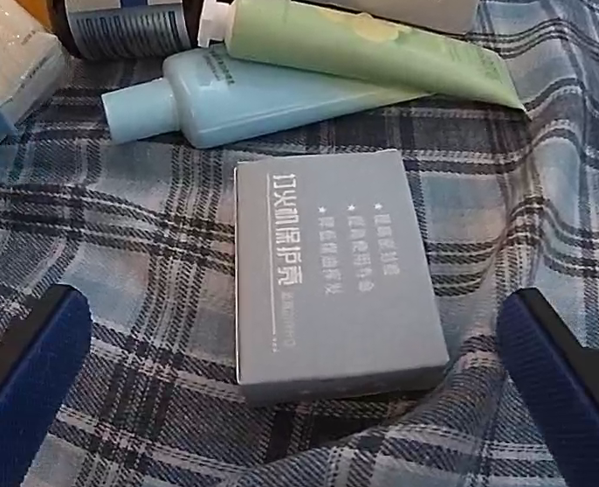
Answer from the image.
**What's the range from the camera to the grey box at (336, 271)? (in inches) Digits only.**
5

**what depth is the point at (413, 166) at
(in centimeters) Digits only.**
17

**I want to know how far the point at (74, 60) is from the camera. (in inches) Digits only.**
8

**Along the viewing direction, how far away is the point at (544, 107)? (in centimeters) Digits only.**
17

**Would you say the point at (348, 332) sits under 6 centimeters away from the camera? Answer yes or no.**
No

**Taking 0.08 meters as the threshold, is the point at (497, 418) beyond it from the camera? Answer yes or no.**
Yes

